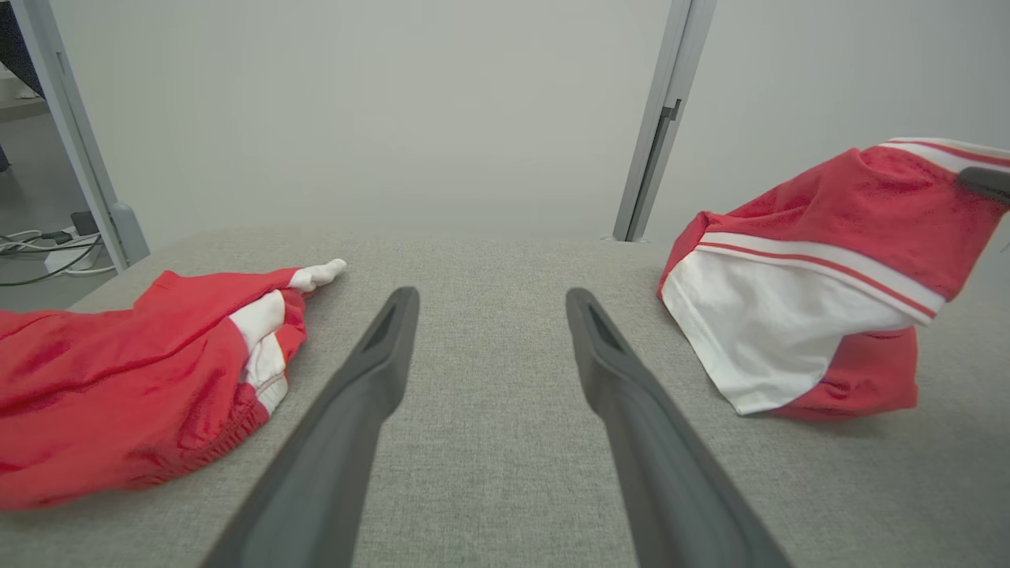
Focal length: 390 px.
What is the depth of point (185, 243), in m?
0.410
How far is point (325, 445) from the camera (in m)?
0.062
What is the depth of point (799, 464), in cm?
21.0
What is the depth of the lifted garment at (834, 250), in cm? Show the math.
Physical size: about 15.7 cm
Endpoints: (834, 158), (834, 419)
Apparent size = 419 - 158 = 261 px
Depth = focal length * physical size / apparent size = 390 * 15.7 / 261 = 23.5 cm
